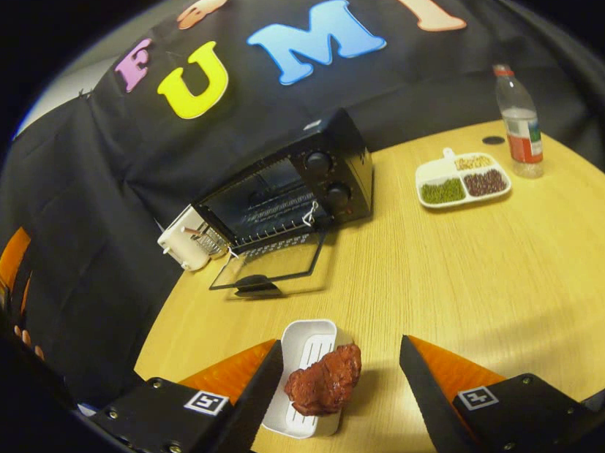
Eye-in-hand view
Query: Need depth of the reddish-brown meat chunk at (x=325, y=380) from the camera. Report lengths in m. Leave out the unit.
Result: 0.141
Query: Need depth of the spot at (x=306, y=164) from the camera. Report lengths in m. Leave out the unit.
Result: 0.322
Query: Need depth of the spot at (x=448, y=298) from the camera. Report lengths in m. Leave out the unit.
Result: 0.194
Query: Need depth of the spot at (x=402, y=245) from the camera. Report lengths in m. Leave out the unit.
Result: 0.292
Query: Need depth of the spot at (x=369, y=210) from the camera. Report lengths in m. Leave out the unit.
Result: 0.378
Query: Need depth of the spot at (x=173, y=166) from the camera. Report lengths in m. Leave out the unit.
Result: 0.849
